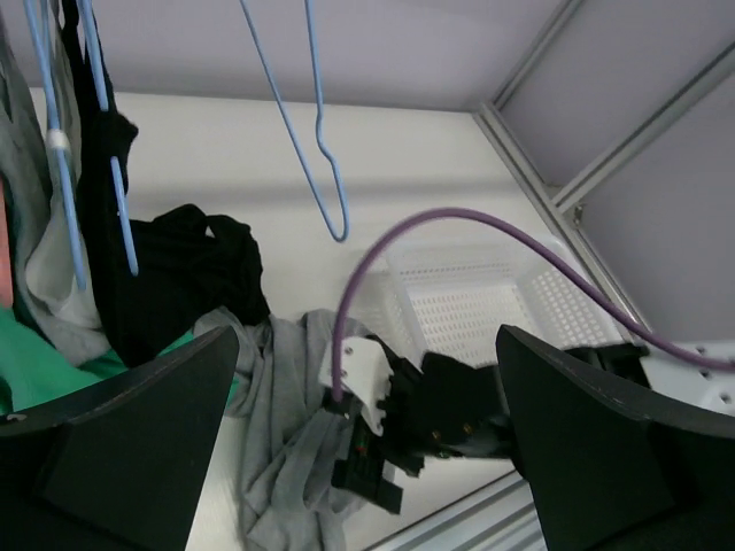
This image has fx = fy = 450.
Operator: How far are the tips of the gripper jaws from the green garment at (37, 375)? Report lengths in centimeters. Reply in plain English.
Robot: Straight-line range from the fingertips to the green garment at (37, 375): 22.7 cm.
